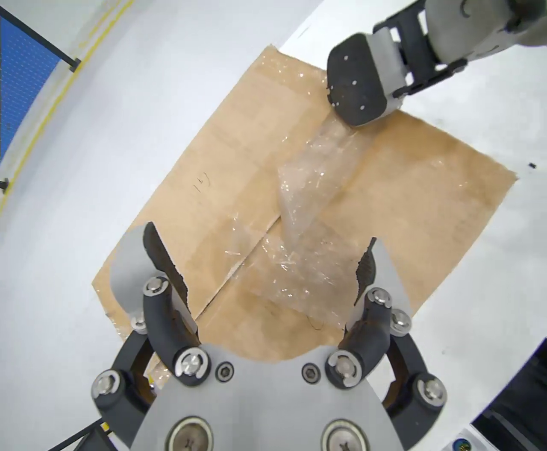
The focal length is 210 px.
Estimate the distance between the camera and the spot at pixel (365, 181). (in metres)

approx. 0.16m

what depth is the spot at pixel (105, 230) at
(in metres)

approx. 1.29m

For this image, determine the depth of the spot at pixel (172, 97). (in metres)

approx. 1.29m

